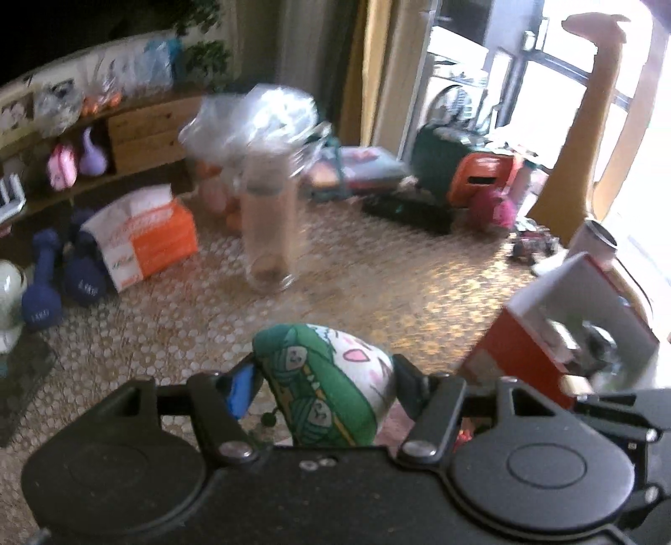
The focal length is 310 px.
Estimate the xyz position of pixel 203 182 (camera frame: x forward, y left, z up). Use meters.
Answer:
(0.435, 0.194, 0.160)

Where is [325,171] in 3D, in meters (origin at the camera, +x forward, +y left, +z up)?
(0.534, 0.008, 0.206)

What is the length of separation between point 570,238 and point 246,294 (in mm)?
964

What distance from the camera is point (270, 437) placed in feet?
0.841

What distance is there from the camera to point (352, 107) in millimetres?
1317

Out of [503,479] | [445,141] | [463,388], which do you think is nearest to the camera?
[503,479]

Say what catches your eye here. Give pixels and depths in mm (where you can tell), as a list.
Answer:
- tall clear glass (268, 226)
- crumpled plastic bag (256, 122): 308 mm
- open red-and-white box (557, 330): 320 mm
- patterned tabletop (377, 293): 401 mm
- orange-and-white package (146, 239): 332 mm
- green-and-white printed fabric pouch (331, 377): 113 mm

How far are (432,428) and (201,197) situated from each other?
484 millimetres

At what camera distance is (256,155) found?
0.265 metres

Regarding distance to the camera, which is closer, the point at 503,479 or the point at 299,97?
the point at 503,479

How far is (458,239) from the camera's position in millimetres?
518

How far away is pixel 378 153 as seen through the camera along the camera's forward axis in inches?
23.75

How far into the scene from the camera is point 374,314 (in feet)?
1.234

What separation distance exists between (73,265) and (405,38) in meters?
1.620

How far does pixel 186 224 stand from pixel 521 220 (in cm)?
64.0

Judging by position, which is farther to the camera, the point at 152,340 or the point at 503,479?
the point at 152,340

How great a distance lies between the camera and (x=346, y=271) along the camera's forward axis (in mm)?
423

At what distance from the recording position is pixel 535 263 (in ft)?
1.627
